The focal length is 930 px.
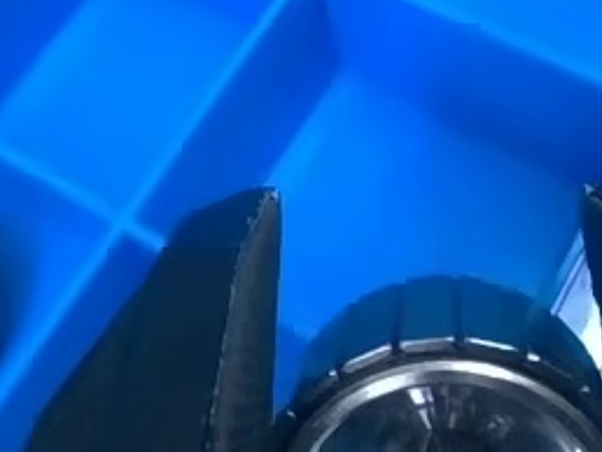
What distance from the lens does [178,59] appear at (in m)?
0.171

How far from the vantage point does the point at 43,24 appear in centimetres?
17.1

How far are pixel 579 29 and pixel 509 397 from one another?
0.331 ft

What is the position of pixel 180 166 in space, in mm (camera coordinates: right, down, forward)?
(-17, -9, 131)

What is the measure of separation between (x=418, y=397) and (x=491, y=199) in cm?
7.5

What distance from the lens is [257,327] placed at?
0.085 m

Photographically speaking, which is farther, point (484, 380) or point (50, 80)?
point (50, 80)

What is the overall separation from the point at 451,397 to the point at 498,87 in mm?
71

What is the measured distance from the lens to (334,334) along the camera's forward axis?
8.6 cm

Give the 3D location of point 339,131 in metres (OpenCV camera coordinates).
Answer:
(0.007, -0.016, 0.157)

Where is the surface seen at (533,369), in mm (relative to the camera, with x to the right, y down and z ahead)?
(19, 12, 77)

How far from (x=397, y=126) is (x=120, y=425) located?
0.099 m

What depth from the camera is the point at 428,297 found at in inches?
3.37

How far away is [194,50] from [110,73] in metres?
0.016

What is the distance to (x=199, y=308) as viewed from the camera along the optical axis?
0.074 metres

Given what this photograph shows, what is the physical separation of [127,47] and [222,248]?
101 millimetres

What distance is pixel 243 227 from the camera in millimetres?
86

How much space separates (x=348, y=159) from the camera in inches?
6.07

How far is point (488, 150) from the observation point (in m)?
0.150
